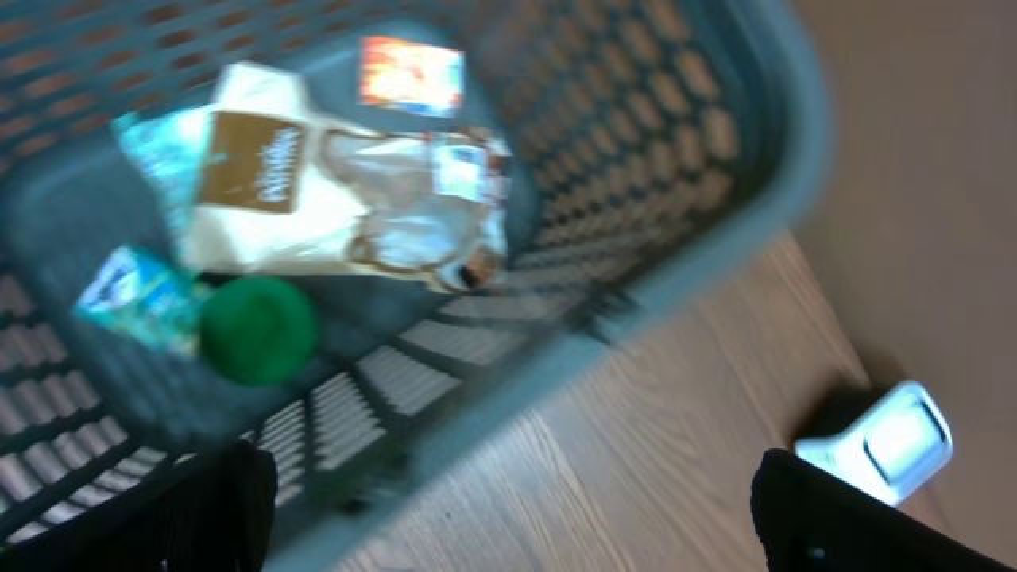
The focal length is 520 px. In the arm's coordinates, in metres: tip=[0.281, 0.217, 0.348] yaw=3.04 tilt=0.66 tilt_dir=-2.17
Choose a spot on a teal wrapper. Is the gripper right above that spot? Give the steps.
Teal wrapper: pixel (143, 301)
Spot straight below the gripper: (359, 374)
Error right in the image ≈ -0.143 m
Error up in the image ≈ 0.052 m
Image right, in the arm's axes = (cos(yaw), sin(yaw)) = (cos(3.04), sin(3.04)) = (-0.995, 0.101)
Image up, in the arm's axes = (-sin(yaw), cos(yaw)) = (-0.101, -0.995)
Move = error right × image right + error up × image up = -0.143 × (-0.995, 0.101) + 0.052 × (-0.101, -0.995) = (0.137, -0.066) m
Target = tip + move = (0.281, 0.217) + (0.137, -0.066) = (0.418, 0.151) m
Distance to move = √(0.137² + (-0.066)²) = 0.152 m
Lined up (within 0.02 m)? 0.152 ≥ 0.02, so no
